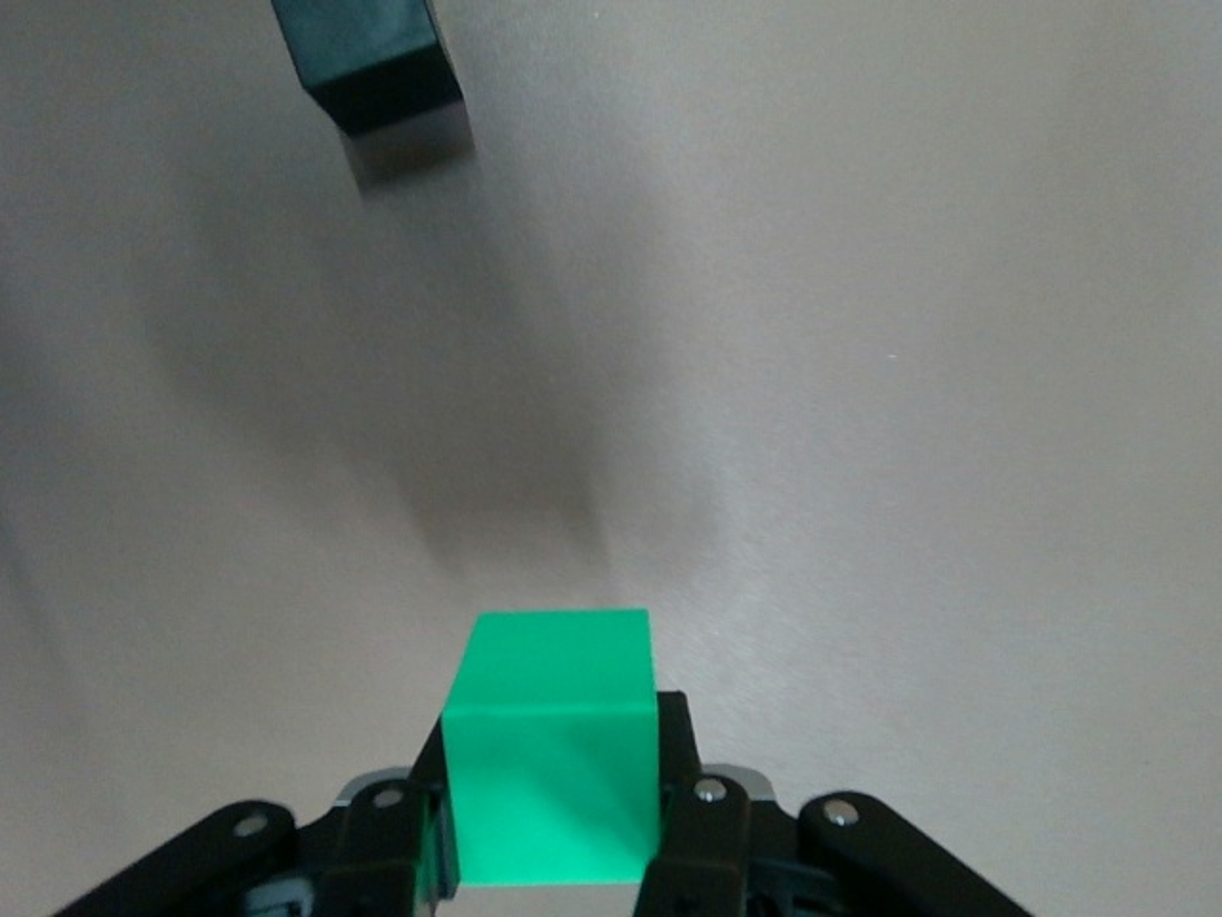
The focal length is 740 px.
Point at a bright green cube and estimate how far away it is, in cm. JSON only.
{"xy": [548, 717], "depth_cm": 12.0}
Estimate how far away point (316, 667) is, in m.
0.225
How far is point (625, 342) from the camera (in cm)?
21.6
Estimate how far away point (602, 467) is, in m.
0.220
